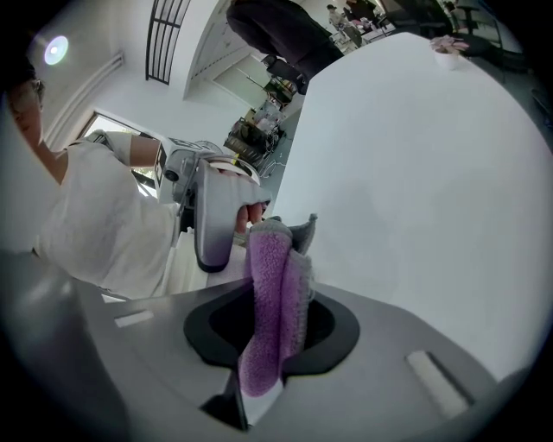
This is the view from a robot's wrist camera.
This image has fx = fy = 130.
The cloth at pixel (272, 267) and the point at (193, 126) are 4.3 m apart.
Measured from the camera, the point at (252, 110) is 3.5 m away.
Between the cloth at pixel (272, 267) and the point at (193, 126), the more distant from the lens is the point at (193, 126).
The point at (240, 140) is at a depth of 2.6 m.
